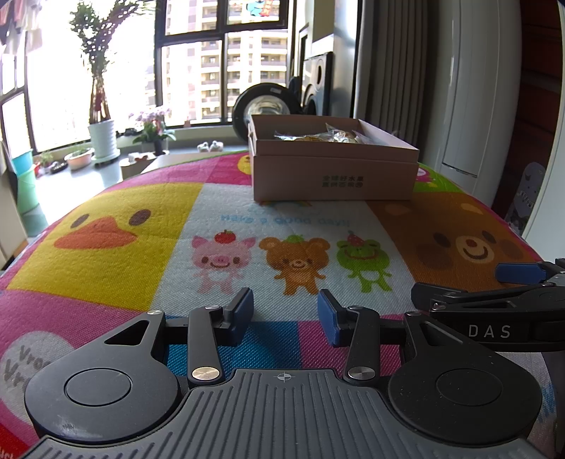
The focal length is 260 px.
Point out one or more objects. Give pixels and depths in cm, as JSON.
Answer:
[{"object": "cartoon-print tablecloth", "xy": [105, 230], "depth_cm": 22.6}, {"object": "pink cardboard box", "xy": [331, 176], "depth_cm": 28.4}]

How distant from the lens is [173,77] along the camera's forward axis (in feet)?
7.27

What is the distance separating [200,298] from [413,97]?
1028mm

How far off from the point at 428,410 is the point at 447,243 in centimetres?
23.3

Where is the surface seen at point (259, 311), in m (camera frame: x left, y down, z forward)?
(0.016, 0.050, 0.164)

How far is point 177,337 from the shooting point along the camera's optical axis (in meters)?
0.09

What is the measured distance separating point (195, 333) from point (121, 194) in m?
0.30

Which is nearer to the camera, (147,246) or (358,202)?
(147,246)

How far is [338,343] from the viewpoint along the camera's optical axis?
9.3cm

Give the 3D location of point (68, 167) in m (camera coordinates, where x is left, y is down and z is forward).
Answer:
(2.437, -0.748, 2.166)

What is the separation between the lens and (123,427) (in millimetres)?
38

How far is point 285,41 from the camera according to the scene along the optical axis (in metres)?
2.15

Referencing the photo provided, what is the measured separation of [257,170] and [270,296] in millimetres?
145

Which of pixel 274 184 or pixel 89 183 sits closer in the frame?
pixel 274 184

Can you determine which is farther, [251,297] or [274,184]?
[274,184]

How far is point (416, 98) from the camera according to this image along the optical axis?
2.727ft

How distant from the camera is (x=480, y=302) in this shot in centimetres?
10.8

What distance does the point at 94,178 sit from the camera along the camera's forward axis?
1800mm
